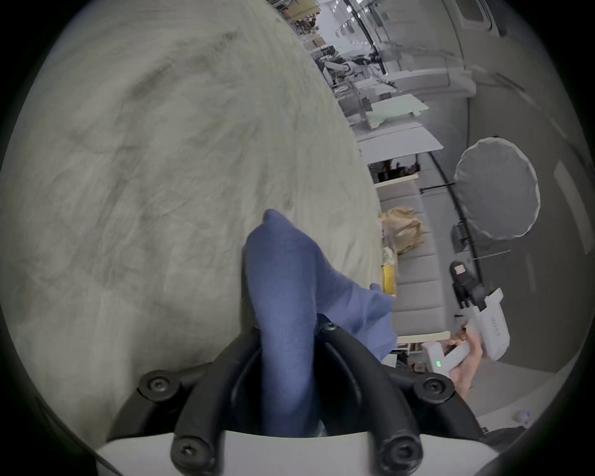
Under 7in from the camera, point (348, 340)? yes
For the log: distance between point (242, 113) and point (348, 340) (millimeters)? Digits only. 153
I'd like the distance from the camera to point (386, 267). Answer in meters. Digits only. 0.749
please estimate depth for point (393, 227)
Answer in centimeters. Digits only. 90.9
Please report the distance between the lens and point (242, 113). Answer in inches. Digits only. 4.0
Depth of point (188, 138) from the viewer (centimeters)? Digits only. 6.6
